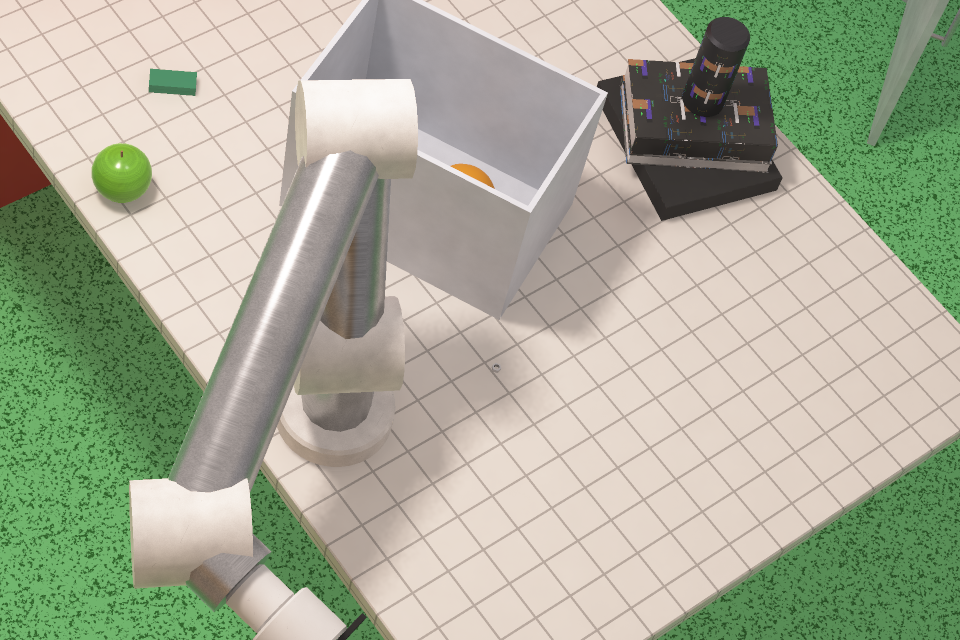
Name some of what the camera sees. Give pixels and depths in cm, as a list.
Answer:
- can [715, 66]: 242.4 cm
- book [691, 132]: 249.2 cm

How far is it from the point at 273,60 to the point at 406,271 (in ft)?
1.144

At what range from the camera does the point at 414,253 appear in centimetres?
238.1

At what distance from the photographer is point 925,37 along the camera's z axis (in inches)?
128.14

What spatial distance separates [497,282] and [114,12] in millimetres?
629

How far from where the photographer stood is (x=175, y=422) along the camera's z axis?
3011 mm

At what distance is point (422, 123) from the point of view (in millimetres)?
2518

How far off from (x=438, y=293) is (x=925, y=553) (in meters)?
1.061

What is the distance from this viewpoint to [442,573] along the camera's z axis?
2214mm

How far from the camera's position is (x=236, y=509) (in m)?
1.899

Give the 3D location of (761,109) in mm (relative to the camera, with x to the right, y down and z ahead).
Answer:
(350, -261, 2529)

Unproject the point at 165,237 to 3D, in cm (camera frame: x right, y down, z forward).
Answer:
(-37.0, -9.7, 239.3)

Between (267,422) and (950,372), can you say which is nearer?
(267,422)

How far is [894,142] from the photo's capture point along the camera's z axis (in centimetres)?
350.7

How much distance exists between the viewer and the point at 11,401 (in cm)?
299.0

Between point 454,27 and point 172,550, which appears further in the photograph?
point 454,27

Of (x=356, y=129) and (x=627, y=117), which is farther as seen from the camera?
(x=627, y=117)

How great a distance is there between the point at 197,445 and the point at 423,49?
2.253ft
